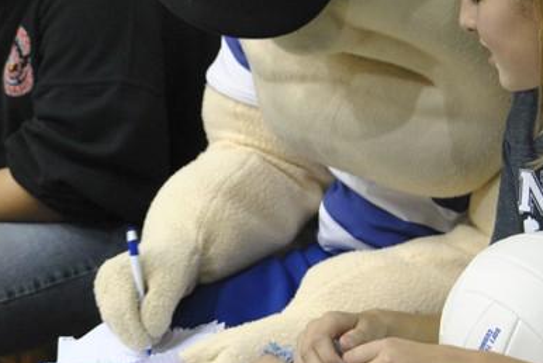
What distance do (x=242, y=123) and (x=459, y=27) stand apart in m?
0.45

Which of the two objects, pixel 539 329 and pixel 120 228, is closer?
pixel 539 329

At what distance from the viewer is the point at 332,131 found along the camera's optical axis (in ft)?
6.17

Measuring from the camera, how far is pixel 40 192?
2.34 meters

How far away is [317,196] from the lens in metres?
2.13

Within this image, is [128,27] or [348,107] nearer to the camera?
[348,107]

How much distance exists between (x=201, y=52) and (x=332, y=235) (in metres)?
0.43

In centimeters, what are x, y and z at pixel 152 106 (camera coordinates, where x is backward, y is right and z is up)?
(-230, -17, 11)

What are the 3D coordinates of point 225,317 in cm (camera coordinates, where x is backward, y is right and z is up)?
(-207, -6, -17)

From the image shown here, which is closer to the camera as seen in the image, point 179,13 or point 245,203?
point 179,13

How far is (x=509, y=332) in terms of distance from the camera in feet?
5.20

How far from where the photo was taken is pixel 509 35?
1.59 metres

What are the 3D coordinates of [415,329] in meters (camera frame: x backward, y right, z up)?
(-1.78, 0.16, -0.16)

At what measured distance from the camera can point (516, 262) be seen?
1.61 metres

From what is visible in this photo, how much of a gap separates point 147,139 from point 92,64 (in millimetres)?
132

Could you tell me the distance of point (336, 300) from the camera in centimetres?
189

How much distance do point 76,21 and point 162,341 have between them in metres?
0.53

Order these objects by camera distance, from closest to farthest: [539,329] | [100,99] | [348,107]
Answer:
[539,329]
[348,107]
[100,99]

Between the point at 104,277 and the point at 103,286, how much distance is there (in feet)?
0.04

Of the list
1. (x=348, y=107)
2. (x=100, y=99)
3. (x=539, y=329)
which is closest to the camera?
(x=539, y=329)

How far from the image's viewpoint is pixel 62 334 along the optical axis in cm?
239

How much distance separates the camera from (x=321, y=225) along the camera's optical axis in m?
2.09

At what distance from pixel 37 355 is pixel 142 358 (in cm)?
57
